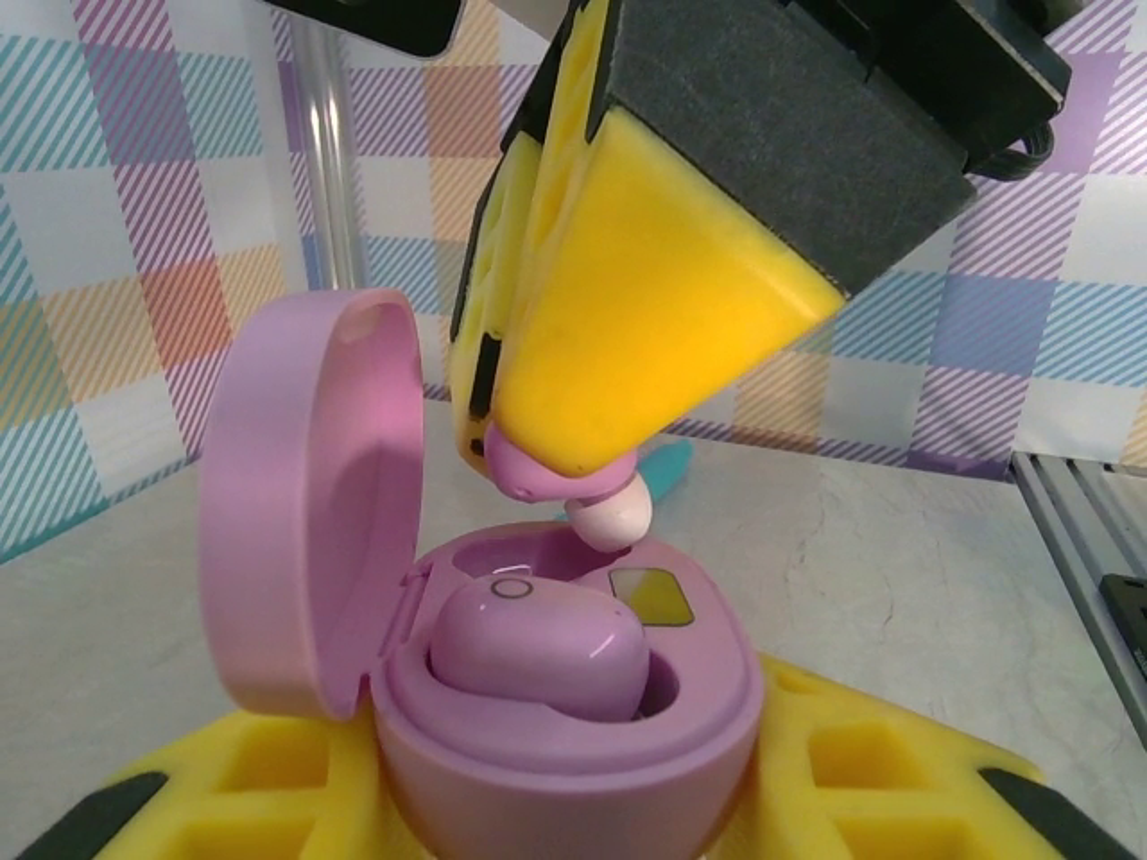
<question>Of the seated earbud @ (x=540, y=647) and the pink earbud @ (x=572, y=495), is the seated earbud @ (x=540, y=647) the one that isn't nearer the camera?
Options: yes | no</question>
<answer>no</answer>
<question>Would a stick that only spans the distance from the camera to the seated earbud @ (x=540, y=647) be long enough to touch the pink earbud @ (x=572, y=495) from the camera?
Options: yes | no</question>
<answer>no</answer>
